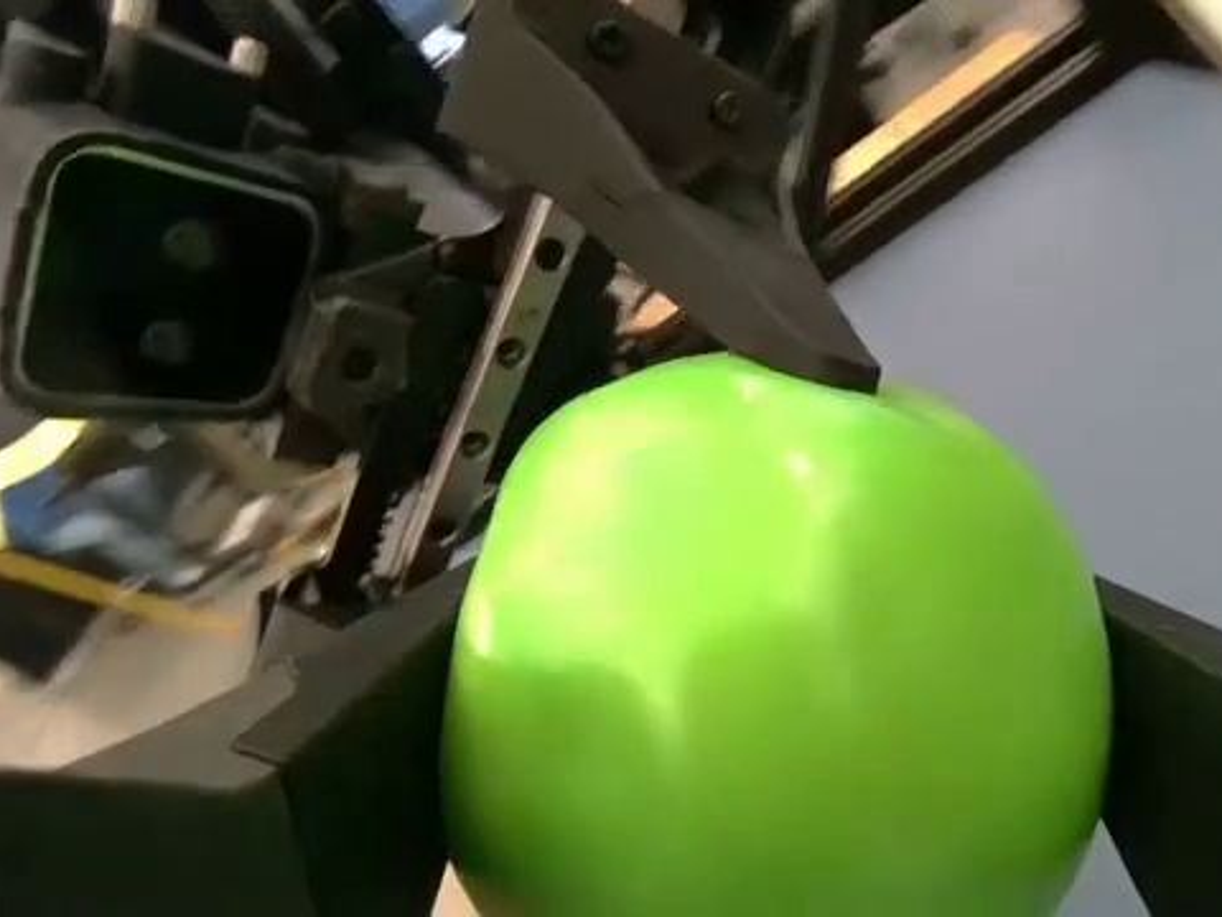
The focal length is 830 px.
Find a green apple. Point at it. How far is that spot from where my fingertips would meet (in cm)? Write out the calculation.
Where the fingertips would meet: at (770, 611), depth ~ 11.0 cm
Green apple: at (780, 709), depth ~ 7.0 cm
Ahead = object depth - fingertip depth = 7.0 - 11.0 = -4.0 cm
Right of the fingertips ~ -0.3 cm
Down from the fingertips ~ 0.2 cm
Straight-line distance = sqrt(ahead**2 + right**2 + down**2) = sqrt((-4.0)**2 + (-0.3)**2 + 0.2**2) = 4.0 cm
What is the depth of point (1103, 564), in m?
0.256
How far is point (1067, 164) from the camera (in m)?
0.416
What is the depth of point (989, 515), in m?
0.079
